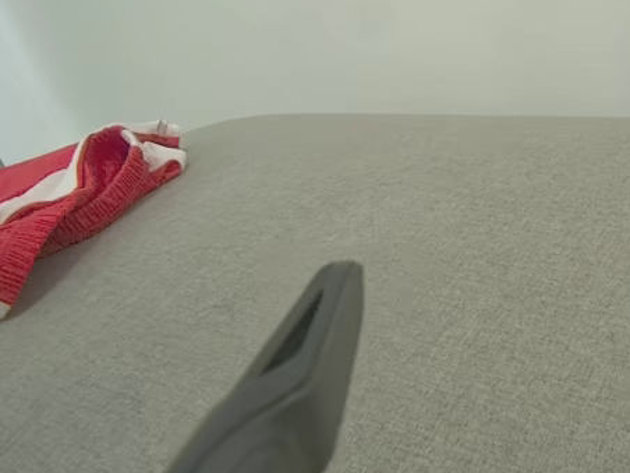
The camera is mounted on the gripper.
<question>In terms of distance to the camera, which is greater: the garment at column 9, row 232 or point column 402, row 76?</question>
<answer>Point column 402, row 76.</answer>
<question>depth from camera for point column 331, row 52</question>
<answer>79.4 cm.</answer>
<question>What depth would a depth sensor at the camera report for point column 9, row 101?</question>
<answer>127.4 cm.</answer>
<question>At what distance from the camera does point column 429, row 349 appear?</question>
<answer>25.4 cm.</answer>
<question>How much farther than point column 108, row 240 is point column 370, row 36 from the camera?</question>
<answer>27.8 cm.</answer>
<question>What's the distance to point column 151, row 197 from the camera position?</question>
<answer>51.3 cm.</answer>
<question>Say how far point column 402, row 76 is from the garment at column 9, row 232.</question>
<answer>43.5 cm.</answer>
